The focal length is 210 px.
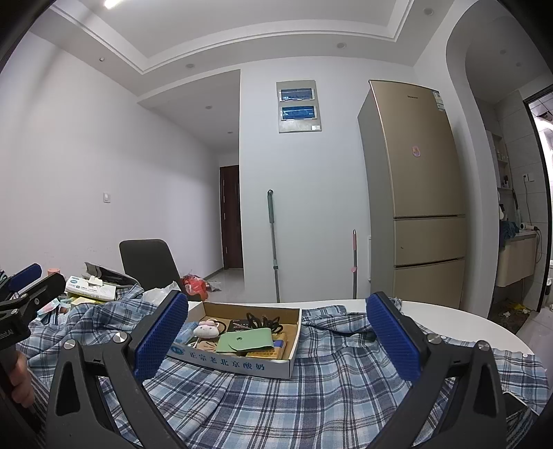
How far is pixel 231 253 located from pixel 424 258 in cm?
381.7

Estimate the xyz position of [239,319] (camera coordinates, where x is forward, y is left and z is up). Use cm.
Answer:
(41.5, 7.6, -18.8)

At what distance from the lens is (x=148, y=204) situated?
213.5 centimetres

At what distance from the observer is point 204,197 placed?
3630 mm

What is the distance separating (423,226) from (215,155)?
4073 mm

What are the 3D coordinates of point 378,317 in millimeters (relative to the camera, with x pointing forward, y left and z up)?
(93, -52, -44)

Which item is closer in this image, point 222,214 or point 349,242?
point 349,242

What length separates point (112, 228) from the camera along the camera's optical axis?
5.113 ft

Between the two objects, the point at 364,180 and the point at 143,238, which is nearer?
the point at 364,180

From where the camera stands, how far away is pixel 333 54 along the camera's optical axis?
136.9 cm

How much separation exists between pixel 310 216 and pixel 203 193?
267.4 cm

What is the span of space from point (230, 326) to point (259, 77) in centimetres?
188.1

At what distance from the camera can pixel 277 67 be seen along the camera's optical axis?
1467 millimetres

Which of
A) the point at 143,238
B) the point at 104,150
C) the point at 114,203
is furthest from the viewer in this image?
the point at 143,238

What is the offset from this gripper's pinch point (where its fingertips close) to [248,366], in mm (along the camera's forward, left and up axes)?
(131, 41, -161)

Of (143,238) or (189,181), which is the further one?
(189,181)

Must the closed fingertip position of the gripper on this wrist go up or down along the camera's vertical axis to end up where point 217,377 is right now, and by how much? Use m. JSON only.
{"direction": "down", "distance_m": 0.182}

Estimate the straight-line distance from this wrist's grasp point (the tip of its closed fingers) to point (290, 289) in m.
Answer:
1.442

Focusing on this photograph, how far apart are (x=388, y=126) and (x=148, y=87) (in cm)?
227.2

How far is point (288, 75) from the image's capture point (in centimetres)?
145.8

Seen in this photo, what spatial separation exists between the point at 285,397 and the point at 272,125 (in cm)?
164.2

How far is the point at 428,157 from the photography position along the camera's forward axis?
882mm

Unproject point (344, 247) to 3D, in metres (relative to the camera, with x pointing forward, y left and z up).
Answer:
(1.455, -0.489, -0.122)

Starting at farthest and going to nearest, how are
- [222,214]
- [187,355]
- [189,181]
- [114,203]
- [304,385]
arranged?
[222,214]
[189,181]
[114,203]
[187,355]
[304,385]

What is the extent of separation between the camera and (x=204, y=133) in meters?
3.125

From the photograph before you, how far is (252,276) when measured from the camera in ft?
5.080

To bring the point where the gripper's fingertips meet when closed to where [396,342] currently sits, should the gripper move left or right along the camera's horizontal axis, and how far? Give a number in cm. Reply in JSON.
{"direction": "right", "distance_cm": 5.2}
